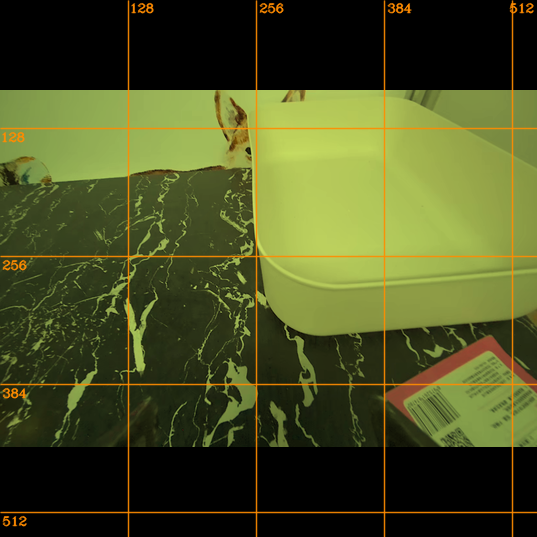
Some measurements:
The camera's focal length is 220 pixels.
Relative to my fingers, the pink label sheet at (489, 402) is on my right.
